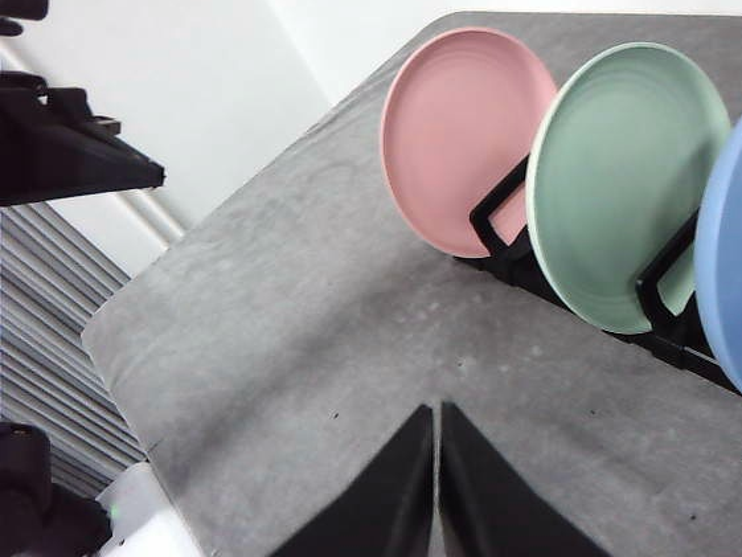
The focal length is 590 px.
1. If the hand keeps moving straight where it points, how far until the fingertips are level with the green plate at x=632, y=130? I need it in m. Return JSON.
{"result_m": 0.336}
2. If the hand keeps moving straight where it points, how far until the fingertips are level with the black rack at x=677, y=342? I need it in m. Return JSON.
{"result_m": 0.275}
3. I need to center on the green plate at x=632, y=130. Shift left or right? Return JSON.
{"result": "right"}
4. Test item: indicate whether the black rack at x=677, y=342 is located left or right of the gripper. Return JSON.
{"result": "right"}
